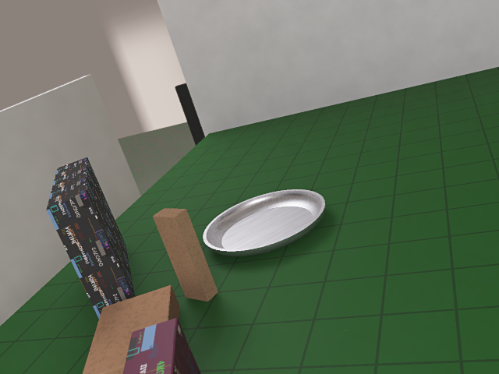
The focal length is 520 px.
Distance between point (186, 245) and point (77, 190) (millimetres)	130 millimetres
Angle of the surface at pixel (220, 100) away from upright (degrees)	0°
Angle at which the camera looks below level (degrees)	19°
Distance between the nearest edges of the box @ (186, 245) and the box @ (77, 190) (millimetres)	57 millimetres
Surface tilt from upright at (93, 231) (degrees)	0°
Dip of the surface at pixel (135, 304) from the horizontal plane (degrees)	0°
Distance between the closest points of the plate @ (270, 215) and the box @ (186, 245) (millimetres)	48 millimetres
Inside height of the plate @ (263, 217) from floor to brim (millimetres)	14 millimetres
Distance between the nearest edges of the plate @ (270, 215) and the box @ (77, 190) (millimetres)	92 millimetres
